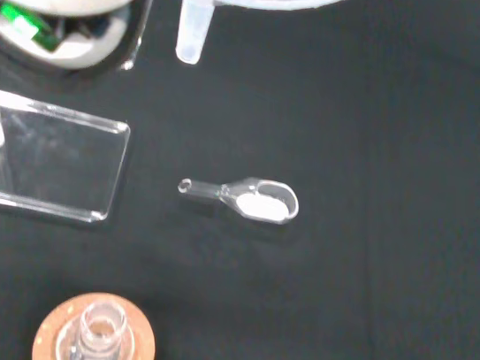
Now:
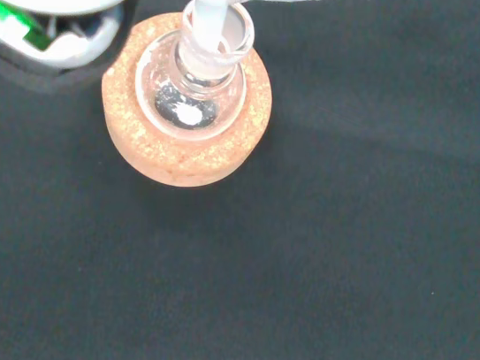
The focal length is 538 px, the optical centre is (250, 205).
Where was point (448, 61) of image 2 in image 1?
[291, 304]
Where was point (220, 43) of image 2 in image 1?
[109, 332]
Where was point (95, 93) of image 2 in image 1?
[29, 347]
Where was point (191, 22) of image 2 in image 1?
[88, 325]
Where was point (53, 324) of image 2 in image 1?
out of view
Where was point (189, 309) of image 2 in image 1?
out of view
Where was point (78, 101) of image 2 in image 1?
[15, 354]
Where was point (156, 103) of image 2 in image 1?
out of view
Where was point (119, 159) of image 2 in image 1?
out of view
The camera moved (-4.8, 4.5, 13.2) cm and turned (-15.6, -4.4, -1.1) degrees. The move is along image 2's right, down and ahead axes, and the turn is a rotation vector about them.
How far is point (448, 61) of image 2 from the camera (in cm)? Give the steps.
Match in image 1: (291, 304)
Lens distortion: small
Corrected for the turn = (291, 304) rotated by (15.6, 4.4, 1.1) degrees = (332, 158)
Shift in x = 332 - 448 = -116 px
Pixels from centre = 332 - 250 = 82 px
Depth = (focal length * move right - pixels from centre * move ahead) / shift = (538 * (-4.8) - 82 * 13.2) / (-116) = (-2582.4 - 1082.4) / (-116) = -3664.8 / (-116) = 31.6 cm
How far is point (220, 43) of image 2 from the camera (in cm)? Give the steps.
Match in image 1: (109, 332)
Lens distortion: small
Corrected for the turn = (109, 332) rotated by (15.6, 4.4, 1.1) degrees = (155, 180)
Shift in y = 180 - 43 = 137 px
Pixels from centre = 180 - 205 = -25 px
Depth = (focal length * move down - pixels from centre * move ahead) / shift = (538 * 4.5 - (-25) * 13.2) / 137 = (2421 - (-330)) / 137 = 2751 / 137 = 20.1 cm
